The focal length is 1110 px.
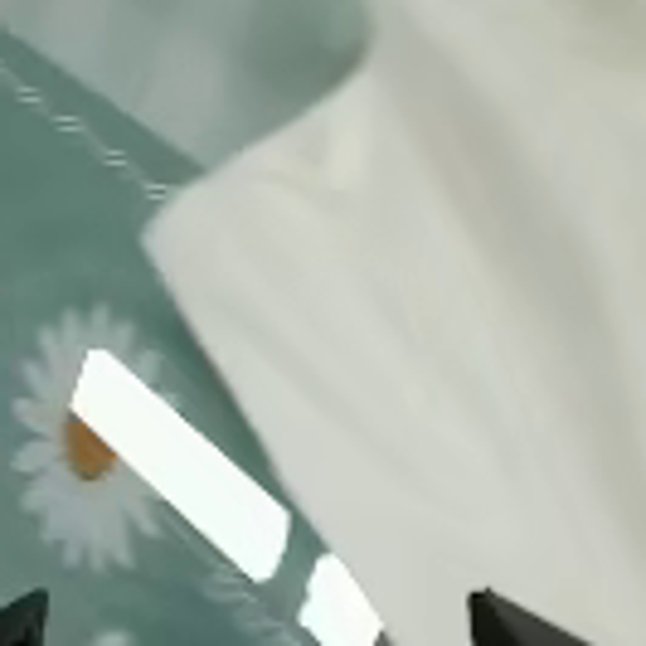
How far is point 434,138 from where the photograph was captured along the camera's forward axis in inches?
14.34

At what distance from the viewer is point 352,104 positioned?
385mm

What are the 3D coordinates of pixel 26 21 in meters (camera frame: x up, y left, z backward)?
(0.133, 0.131, -0.497)

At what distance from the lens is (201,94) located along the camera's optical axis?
1.417ft

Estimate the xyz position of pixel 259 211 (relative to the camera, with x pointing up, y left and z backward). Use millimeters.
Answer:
(41, 23, -409)

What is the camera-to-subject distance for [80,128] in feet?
1.576

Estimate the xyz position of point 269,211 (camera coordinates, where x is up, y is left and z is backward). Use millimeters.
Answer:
(40, 19, -407)

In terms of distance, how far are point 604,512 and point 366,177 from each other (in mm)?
135

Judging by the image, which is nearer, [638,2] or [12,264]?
[638,2]

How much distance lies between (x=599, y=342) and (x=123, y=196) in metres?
0.219

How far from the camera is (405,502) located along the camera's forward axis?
1.254 feet

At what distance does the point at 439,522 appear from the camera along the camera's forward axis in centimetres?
37.5

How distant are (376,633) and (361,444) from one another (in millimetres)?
72

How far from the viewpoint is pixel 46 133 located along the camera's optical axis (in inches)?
19.49

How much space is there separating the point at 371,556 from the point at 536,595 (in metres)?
0.061

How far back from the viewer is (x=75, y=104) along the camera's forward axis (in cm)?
48.1

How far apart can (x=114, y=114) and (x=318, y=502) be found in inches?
7.32

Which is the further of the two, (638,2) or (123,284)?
(123,284)

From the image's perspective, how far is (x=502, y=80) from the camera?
0.343m

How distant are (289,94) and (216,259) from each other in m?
0.066

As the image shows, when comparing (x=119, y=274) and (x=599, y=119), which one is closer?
(x=599, y=119)
